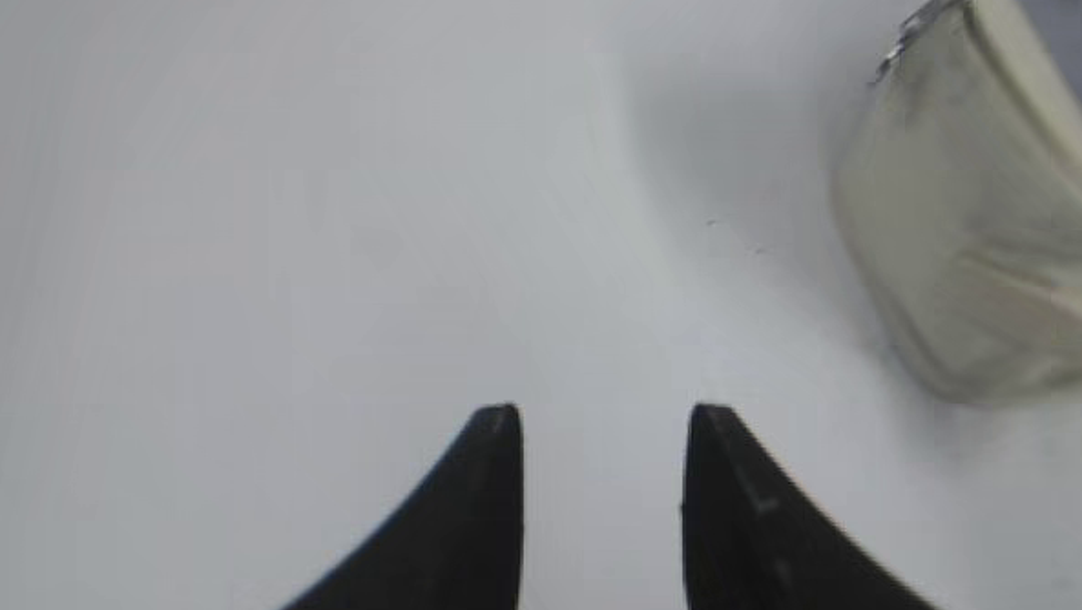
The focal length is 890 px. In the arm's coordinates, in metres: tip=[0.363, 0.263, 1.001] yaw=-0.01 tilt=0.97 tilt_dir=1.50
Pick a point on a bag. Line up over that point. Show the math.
Bag: at (1004, 176)
Where the gripper would land: below the picture
Offset right in the picture ≈ 0.157 m
Offset up in the picture ≈ 0.158 m
Picture right, in the arm's axes = (cos(yaw), sin(yaw)) = (cos(-0.01), sin(-0.01)) = (1.000, -0.010)
Picture up, in the arm's axes = (-sin(yaw), cos(yaw)) = (0.010, 1.000)
Move = offset right × picture right + offset up × picture up = 0.157 × (1.000, -0.010) + 0.158 × (0.010, 1.000) = (0.159, 0.156) m
Goal = tip + move = (0.363, 0.263) + (0.159, 0.156) = (0.522, 0.419) m
Length of the move = √(0.159² + 0.156²) = 0.223 m
Lined up before moving (within 0.02 m)? 0.223 ≥ 0.02, so no
